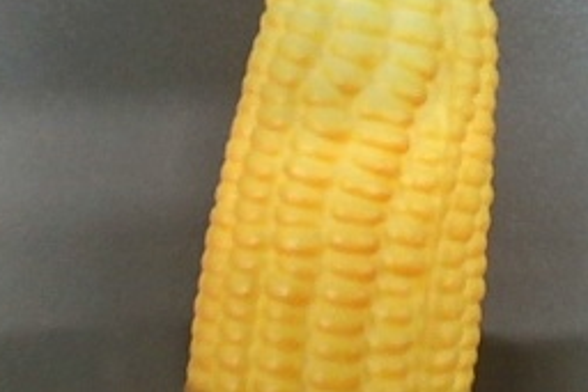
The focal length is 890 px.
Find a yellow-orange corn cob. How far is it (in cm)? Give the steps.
Pixel: (336, 335)
Edges: (218, 190), (487, 221)
Span in the image = √((487 − 218)² + (221 − 190)²) = 271 px
True span ≈ 4.2 cm
Depth = focal length × true span ÷ span in the image = 890 × 4.2 ÷ 271 = 13.8 cm
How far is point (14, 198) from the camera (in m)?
0.17
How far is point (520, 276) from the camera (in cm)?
16.5
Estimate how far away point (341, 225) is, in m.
0.13
